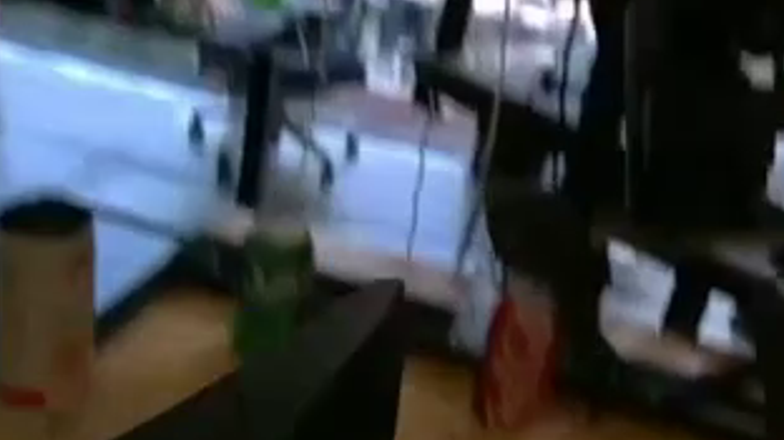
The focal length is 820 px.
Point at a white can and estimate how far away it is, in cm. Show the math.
Pixel: (38, 225)
Edge pixels: (42, 197), (42, 408)
Span in pixels = 408 - 197 = 211 px
True span ≈ 13.9 cm
Depth = focal length · true span / span in pixels = 820 · 13.9 / 211 = 54.0 cm
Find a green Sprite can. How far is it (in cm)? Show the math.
Pixel: (280, 252)
Edge pixels: (242, 287), (309, 295)
Span in pixels = √((309 - 242)² + (295 - 287)²) = 67 px
True span ≈ 5.8 cm
Depth = focal length · true span / span in pixels = 820 · 5.8 / 67 = 71.0 cm
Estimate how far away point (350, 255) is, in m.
0.928
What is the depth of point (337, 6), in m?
2.719
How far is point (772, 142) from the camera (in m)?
0.331
